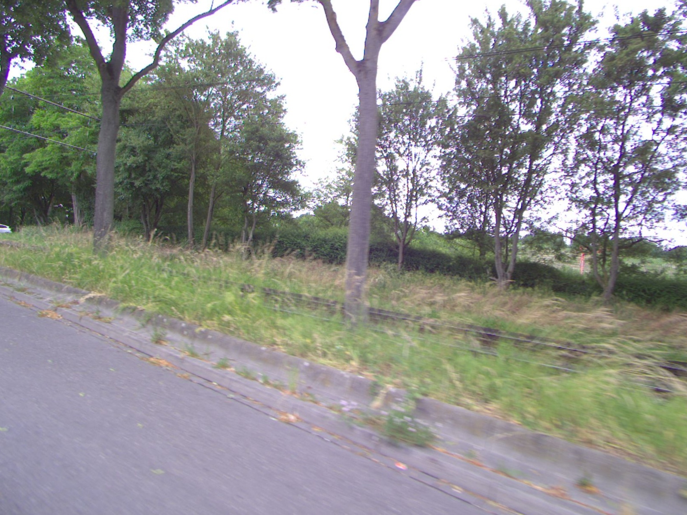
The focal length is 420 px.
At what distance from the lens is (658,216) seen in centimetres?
1601

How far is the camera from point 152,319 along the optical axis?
681 centimetres

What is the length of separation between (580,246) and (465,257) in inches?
213

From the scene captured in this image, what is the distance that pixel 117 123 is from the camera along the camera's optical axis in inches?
435

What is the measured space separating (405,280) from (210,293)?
1478 cm

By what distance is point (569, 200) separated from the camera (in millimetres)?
17826

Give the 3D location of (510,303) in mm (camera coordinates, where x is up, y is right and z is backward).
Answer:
(-1722, 6534, -16193)

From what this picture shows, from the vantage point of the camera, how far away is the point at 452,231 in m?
22.7

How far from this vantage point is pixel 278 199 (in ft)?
89.3

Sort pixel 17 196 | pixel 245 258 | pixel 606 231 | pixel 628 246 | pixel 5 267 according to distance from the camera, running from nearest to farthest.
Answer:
1. pixel 5 267
2. pixel 628 246
3. pixel 606 231
4. pixel 245 258
5. pixel 17 196

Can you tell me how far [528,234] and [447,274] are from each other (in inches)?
182

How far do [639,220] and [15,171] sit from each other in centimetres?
4559

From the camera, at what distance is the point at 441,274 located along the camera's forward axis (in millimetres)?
21557

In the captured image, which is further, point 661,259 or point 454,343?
point 661,259

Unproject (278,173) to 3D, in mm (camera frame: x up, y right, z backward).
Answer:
(4883, -3862, -25859)

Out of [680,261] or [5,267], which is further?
[680,261]

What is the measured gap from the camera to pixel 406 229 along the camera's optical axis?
21.5 meters

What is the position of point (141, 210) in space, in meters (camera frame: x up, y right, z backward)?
(3.09, -13.67, -29.62)

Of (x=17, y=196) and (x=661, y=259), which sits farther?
(x=17, y=196)

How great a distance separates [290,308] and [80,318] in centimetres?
356

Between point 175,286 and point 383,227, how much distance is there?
17952mm

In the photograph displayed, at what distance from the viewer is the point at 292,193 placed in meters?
27.4

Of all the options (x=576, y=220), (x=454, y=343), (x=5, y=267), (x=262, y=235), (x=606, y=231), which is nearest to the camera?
(x=454, y=343)
